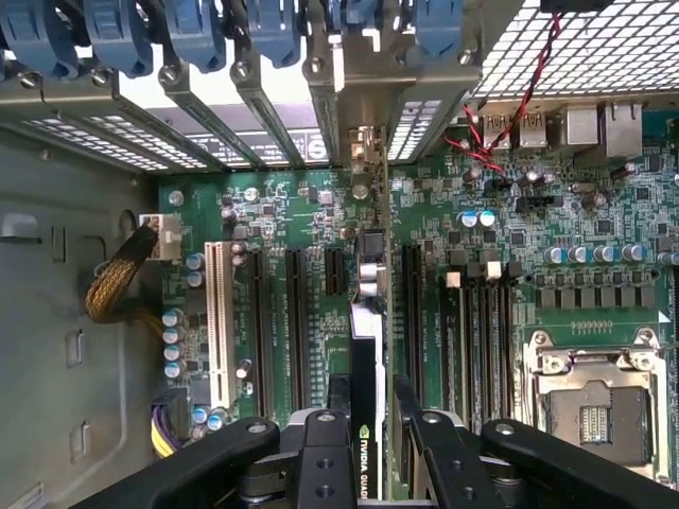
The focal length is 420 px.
The point at (x=119, y=102) or the motherboard at (x=594, y=266), farther from camera?
A. the motherboard at (x=594, y=266) B. the point at (x=119, y=102)
Answer: A
From the camera, how far is the point at (x=172, y=22)?
A. 6 inches B. 4 inches
Answer: B
What's the length of the vector from the point at (x=175, y=160) to the point at (x=536, y=137)?
A. 7 inches B. 4 inches
Answer: A
How far into the scene is the point at (x=536, y=247), counting from the camera?
A. 16 inches B. 9 inches
Answer: B
How far into the scene is the point at (x=622, y=193), counting from the camera?
A. 9 inches B. 12 inches
Answer: A
